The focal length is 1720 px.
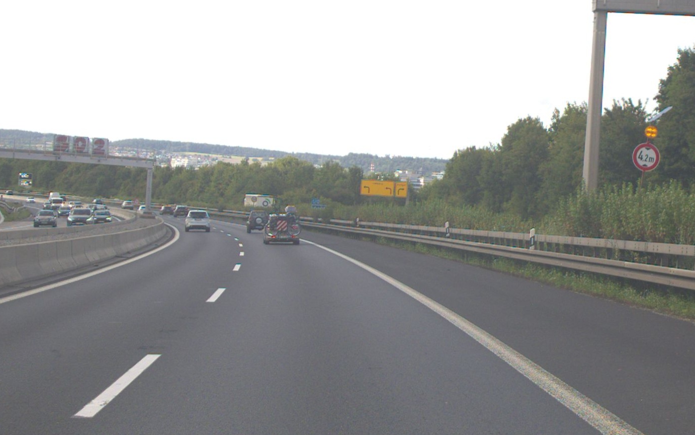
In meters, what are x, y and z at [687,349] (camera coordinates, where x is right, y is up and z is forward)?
(4.01, -1.54, 20.27)

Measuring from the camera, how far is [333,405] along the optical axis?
45.7 ft

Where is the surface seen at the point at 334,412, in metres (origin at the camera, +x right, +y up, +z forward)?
(-0.11, -1.54, 13.68)

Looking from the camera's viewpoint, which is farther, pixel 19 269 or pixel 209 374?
pixel 19 269

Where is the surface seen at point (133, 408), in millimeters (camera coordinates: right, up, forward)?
(-1708, -1510, 13740)

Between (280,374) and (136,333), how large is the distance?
19.5ft

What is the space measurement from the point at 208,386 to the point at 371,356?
3.66 meters

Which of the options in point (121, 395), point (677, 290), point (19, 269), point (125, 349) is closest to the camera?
point (121, 395)

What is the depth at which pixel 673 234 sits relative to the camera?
107 feet

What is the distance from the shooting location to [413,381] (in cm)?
1598

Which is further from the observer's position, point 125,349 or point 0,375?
point 125,349

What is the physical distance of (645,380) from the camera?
16431 mm

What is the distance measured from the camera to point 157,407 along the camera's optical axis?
544 inches

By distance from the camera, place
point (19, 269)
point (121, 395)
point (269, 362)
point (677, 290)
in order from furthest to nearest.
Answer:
point (19, 269) → point (677, 290) → point (269, 362) → point (121, 395)

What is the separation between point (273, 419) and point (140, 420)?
1000mm

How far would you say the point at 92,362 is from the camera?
17841mm

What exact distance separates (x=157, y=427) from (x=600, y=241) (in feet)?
91.8

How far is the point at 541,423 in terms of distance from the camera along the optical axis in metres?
12.8

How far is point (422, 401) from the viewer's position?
14272 millimetres

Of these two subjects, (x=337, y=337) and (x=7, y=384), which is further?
(x=337, y=337)

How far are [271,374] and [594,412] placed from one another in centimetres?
403

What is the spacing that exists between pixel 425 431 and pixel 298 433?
91 centimetres

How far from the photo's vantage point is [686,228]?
32260 mm
